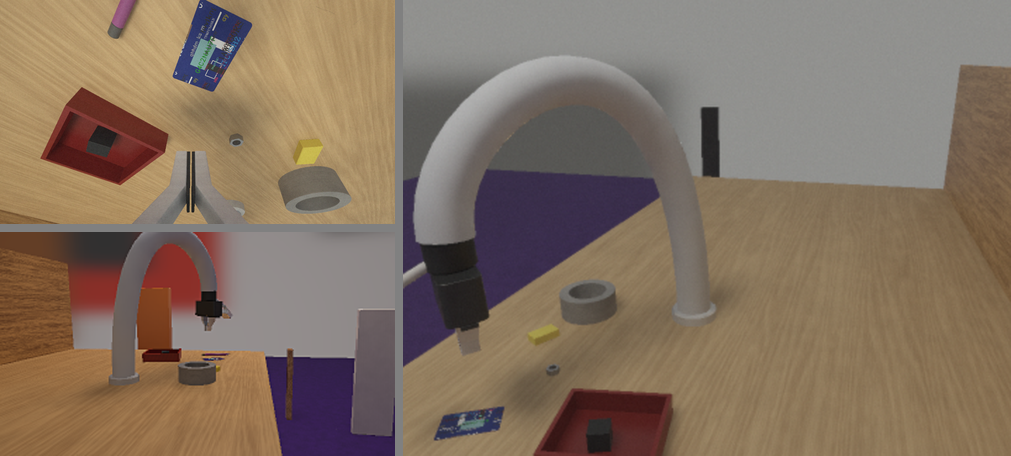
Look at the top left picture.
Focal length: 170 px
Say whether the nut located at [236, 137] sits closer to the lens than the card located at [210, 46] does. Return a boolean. false
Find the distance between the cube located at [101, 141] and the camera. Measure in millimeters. 247 millimeters
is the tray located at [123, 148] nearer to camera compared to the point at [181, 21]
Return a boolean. false
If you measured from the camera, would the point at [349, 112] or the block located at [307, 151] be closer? the point at [349, 112]
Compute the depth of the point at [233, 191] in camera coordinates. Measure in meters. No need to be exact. 0.42 meters
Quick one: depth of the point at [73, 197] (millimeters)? 467 millimeters
